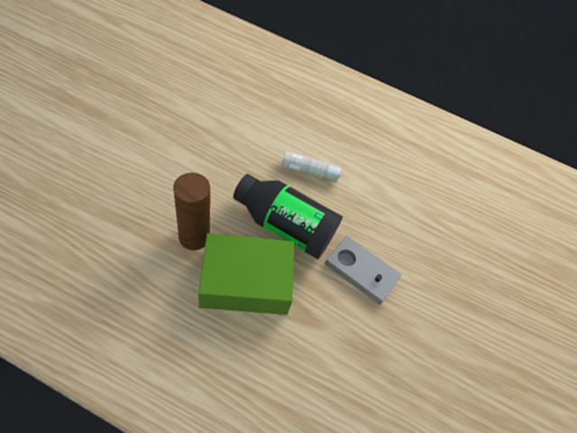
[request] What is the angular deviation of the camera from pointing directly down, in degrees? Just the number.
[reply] 33
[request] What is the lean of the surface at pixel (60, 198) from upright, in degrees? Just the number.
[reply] 90
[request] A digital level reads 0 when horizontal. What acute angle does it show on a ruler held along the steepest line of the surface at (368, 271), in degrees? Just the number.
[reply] 0
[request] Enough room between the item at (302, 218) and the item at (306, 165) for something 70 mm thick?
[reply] no
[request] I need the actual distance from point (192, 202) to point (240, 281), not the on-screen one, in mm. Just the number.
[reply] 82
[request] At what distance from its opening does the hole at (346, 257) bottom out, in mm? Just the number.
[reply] 9
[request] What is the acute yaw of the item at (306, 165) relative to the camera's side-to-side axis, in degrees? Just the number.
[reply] 14
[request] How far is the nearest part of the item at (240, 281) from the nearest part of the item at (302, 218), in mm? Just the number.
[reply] 4
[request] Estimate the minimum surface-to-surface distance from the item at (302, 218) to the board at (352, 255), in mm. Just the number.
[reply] 7
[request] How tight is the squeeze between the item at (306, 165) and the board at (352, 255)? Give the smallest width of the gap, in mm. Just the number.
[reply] 70
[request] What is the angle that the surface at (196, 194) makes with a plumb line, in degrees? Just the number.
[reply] 90
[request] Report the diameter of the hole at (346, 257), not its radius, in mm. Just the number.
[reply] 19
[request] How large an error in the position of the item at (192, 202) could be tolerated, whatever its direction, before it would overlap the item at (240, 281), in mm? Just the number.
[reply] 4
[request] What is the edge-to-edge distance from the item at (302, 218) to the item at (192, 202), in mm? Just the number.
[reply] 34
